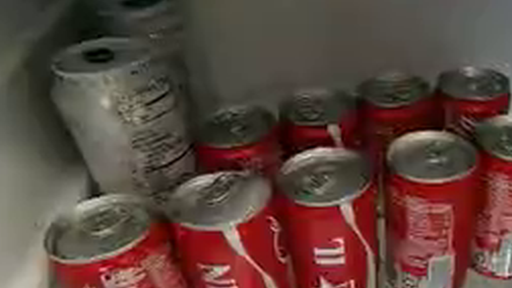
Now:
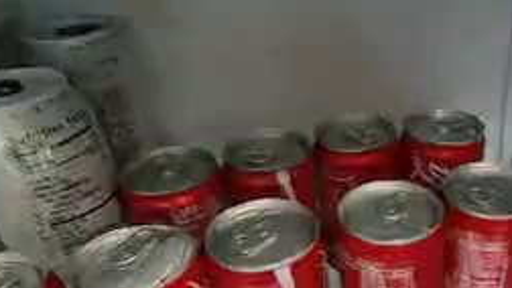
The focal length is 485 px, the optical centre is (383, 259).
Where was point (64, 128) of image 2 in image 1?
[154, 89]
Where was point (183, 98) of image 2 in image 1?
[231, 62]
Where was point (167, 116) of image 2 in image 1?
[218, 76]
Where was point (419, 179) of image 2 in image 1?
[451, 130]
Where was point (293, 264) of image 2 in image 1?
[353, 200]
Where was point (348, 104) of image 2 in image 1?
[380, 64]
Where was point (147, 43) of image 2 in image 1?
[199, 11]
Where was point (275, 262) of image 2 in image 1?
[339, 198]
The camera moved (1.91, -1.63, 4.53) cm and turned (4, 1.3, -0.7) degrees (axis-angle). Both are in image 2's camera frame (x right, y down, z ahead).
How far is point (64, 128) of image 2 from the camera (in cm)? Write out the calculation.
In image 1: (154, 89)
Lens distortion: small
Without the rotation = (154, 89) rotated by (-4, -1.3, 0.7) degrees = (147, 122)
Shift in x = 147 − 64 = 83 px
Pixels from centre = 147 − 383 = -236 px
Depth = (focal length × move right − pixels from centre × move ahead) / shift = (485 × 1.91 − (-236) × 4.53) / 83 = (926.35 − (-1069.08)) / 83 = 1995.43 / 83 = 24.0 cm
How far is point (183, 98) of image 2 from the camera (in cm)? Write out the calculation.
In image 1: (231, 62)
Lens distortion: small
Without the rotation = (231, 62) rotated by (-4, -1.3, 0.7) degrees = (225, 97)
Shift in x = 225 − 183 = 42 px
Pixels from centre = 225 − 383 = -158 px
Depth = (focal length × move right − pixels from centre × move ahead) / shift = (485 × 1.91 − (-158) × 4.53) / 42 = (926.35 − (-715.74)) / 42 = 1642.09 / 42 = 39.1 cm
